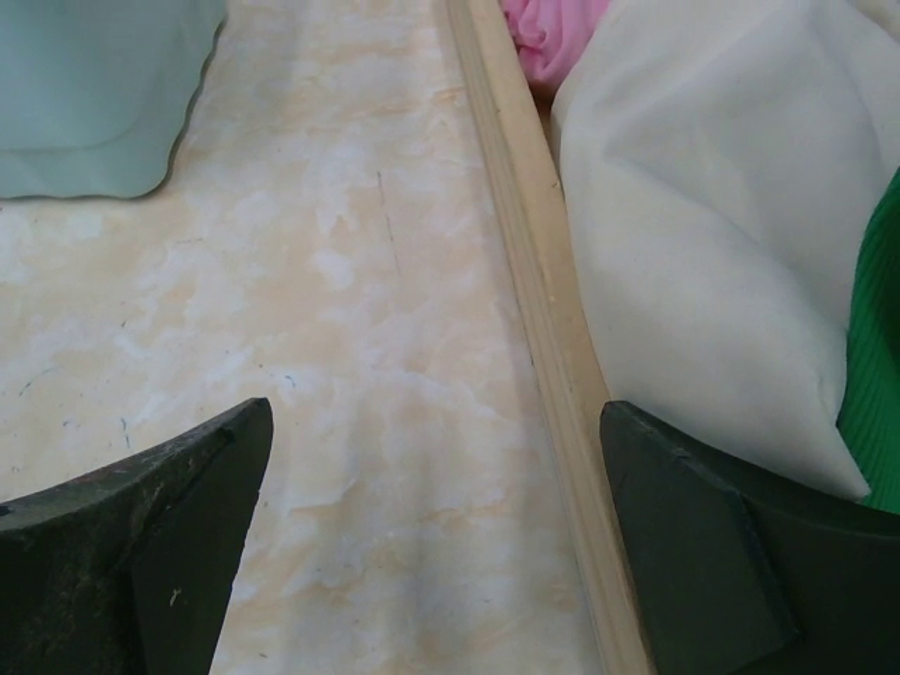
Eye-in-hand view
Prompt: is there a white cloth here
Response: Yes

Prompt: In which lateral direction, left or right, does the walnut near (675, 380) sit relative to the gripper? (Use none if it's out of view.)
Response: none

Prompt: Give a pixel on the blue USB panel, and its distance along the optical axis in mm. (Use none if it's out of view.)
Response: none

